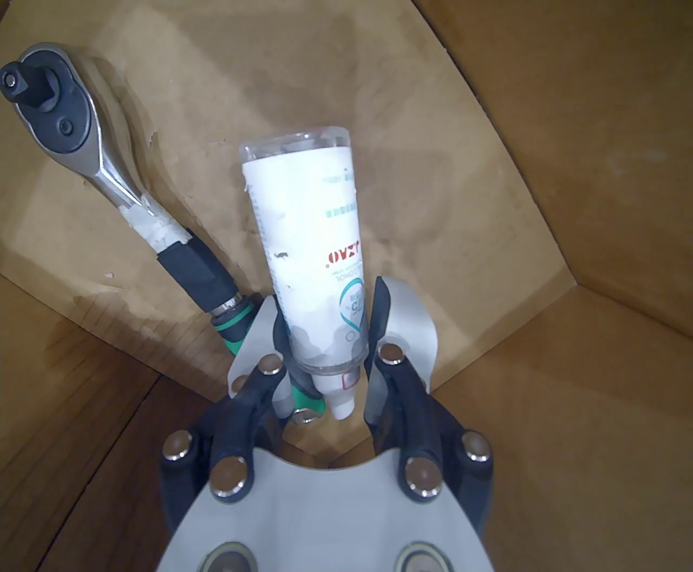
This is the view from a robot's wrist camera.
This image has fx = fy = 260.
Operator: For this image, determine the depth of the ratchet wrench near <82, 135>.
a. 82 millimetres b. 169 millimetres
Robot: a
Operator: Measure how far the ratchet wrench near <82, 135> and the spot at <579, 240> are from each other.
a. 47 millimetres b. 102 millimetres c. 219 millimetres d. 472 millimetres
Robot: c
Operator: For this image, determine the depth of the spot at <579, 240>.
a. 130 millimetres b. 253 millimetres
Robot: a
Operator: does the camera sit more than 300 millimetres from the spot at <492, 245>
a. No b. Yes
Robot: a
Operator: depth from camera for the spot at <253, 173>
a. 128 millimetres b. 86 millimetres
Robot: b
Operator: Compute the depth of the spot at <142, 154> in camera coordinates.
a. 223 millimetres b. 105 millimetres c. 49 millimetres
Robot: b
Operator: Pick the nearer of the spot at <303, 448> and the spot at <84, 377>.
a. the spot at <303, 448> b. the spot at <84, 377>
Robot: b
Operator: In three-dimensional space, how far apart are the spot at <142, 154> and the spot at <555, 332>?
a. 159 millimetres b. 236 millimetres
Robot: b
